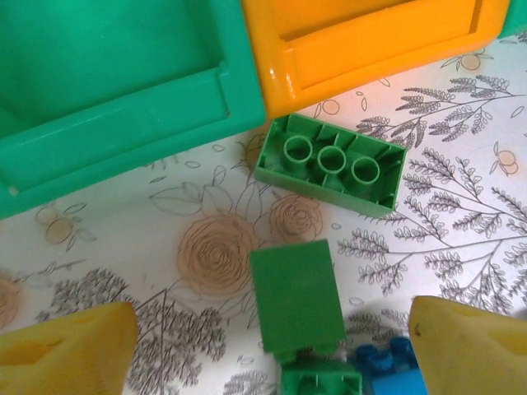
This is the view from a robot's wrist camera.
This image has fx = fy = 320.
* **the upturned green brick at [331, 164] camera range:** 0.16 meters.
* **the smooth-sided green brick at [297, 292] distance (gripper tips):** 0.03 meters.
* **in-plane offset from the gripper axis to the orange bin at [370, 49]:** Right 0.04 meters, then up 0.07 meters.
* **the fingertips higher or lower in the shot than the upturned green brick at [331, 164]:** Lower.
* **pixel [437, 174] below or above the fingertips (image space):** Above.
